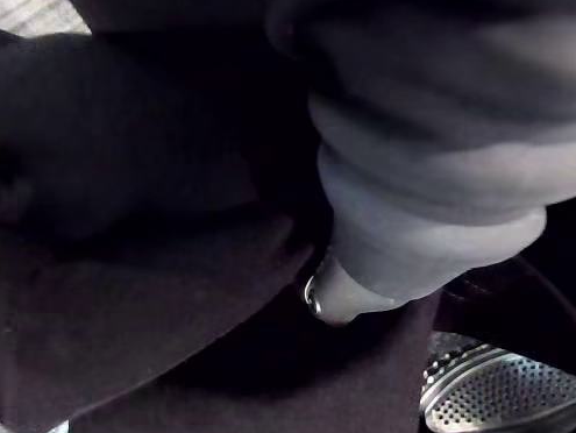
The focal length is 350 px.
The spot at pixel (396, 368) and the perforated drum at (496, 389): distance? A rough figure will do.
0.61 meters

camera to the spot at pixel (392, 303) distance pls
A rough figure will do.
0.08 meters

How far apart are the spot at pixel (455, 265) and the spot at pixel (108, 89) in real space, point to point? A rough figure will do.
0.09 meters

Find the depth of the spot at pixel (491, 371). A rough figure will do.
0.56 meters

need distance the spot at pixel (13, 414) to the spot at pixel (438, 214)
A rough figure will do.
0.12 meters

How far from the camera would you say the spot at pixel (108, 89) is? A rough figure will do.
0.10 meters

